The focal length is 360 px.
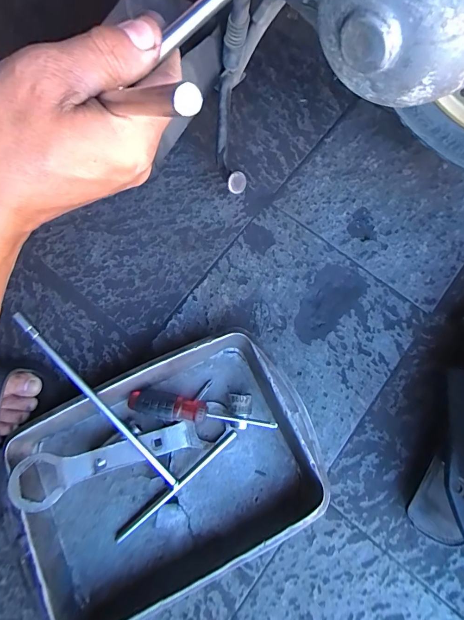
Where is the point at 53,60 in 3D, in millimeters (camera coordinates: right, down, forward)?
(-75, -105, 145)

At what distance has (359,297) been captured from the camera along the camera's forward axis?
53.6 centimetres

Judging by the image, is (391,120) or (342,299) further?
(391,120)

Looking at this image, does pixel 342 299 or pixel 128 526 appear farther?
pixel 342 299

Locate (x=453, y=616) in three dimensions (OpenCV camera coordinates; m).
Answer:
(0.264, 0.365, 0.455)

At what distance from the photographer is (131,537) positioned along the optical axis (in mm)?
459

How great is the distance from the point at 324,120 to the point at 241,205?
21.6 cm

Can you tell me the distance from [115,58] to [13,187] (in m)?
0.075

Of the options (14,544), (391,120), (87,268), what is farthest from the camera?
(391,120)

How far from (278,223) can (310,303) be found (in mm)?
135

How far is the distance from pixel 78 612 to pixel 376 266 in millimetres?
573

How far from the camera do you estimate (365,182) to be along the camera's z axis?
577mm

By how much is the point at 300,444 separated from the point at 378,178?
427mm

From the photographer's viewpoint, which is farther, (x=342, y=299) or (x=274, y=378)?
(x=342, y=299)

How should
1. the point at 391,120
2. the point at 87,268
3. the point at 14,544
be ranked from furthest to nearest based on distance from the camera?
the point at 391,120 → the point at 87,268 → the point at 14,544

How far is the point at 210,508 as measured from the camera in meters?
0.463

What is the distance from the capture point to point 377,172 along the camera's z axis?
0.582 meters

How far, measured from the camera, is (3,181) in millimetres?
157

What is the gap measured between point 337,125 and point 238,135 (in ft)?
0.555

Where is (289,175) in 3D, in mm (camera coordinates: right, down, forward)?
(93, -220, 578)

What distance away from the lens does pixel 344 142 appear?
593 mm

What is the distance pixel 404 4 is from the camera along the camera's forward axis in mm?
248

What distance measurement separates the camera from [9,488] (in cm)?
41.7
